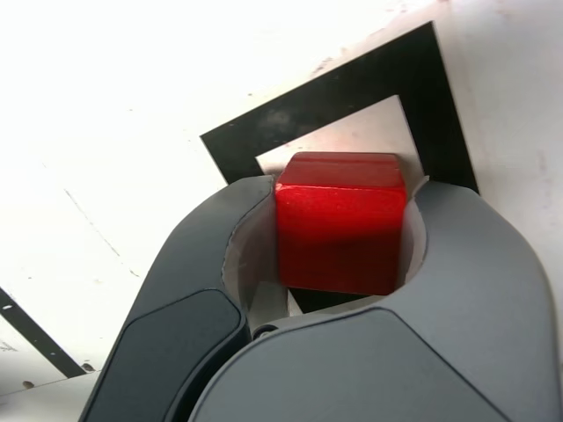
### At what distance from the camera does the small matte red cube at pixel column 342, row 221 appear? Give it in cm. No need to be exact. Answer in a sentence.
The distance from the camera to the small matte red cube at pixel column 342, row 221 is 11 cm.

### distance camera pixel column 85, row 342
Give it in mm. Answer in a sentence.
Measured from the camera, pixel column 85, row 342 is 224 mm away.

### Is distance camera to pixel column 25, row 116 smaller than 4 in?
no

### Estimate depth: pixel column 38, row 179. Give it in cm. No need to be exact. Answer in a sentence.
From where the picture was taken, pixel column 38, row 179 is about 17 cm away.

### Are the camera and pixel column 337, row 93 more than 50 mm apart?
yes

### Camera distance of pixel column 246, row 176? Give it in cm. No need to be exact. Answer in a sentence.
The camera is separated from pixel column 246, row 176 by 15 cm.

